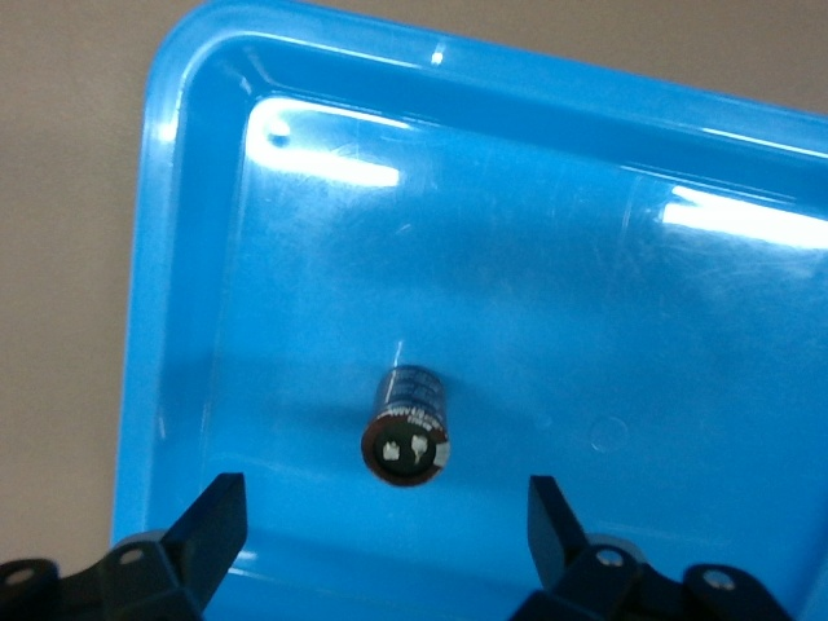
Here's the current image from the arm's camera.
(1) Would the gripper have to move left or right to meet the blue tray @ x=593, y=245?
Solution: Right for the blue tray @ x=593, y=245.
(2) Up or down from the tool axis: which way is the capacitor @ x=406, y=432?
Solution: Move the gripper up.
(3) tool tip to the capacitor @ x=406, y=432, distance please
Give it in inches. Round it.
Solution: roughly 1 inch
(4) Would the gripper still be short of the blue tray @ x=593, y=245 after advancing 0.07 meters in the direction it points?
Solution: no
